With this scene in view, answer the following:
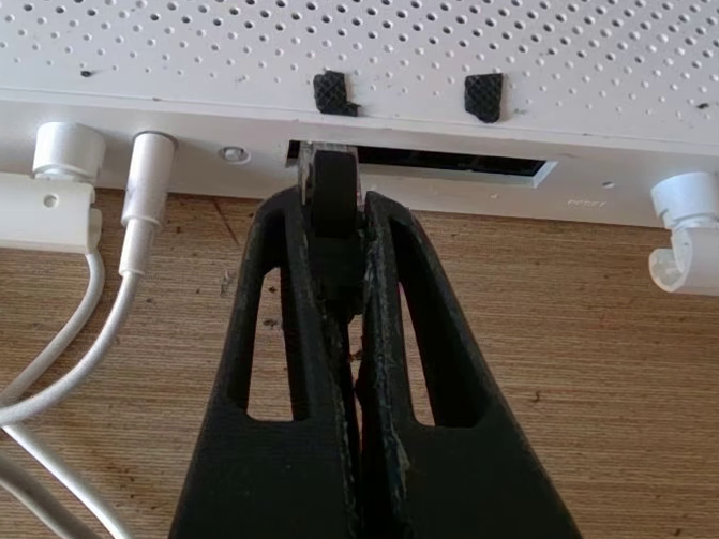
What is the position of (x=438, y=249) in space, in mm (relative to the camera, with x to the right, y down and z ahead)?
(17, -5, 163)

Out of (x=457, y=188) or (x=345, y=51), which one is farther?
(x=457, y=188)

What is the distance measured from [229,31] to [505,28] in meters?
0.056

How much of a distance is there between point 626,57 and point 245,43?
77 millimetres

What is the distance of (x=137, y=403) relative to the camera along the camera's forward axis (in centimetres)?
13.5

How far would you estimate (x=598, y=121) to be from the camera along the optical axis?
140mm

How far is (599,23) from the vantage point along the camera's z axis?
148 millimetres

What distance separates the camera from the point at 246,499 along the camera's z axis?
7.3 centimetres

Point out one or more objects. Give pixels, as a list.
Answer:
- ethernet cable (328, 186)

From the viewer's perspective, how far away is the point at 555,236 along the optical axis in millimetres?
170

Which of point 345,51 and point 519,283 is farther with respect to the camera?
point 519,283

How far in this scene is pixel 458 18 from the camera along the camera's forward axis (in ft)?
0.466

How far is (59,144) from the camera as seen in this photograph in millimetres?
124

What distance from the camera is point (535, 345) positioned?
0.520ft

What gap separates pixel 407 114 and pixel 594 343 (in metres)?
0.069

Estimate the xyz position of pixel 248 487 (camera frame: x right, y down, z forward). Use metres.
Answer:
(-0.012, 0.023, 0.074)

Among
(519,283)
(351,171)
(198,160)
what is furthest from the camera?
(519,283)

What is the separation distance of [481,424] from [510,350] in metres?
0.075
